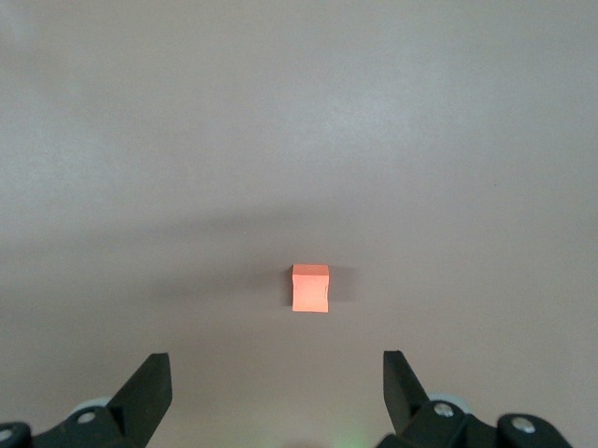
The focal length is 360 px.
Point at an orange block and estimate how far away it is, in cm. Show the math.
Position in the image: (310, 277)
Endpoints: (310, 265), (310, 311)
Apparent span = 311 − 265 = 46 px
Physical span ≈ 7.7 cm
Depth = focal length × physical span ÷ apparent span = 360 × 7.7 ÷ 46 = 60.3 cm
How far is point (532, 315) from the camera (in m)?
0.66
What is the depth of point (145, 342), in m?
0.68
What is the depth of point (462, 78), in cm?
58.3
